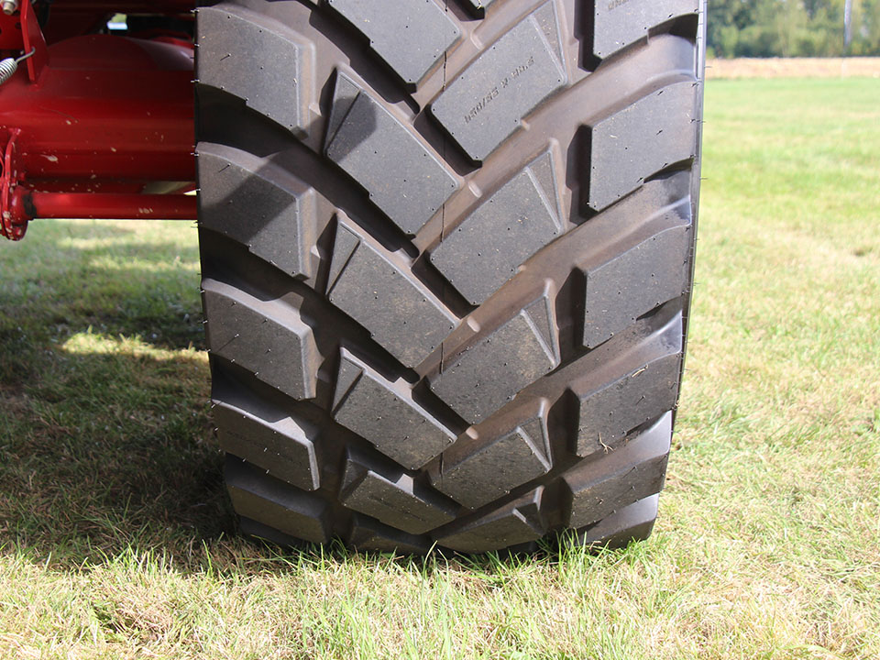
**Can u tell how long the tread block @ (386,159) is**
0.19 m

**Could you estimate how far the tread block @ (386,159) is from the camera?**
1.43 m

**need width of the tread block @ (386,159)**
0.09 m

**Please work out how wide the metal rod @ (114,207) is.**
0.04 m

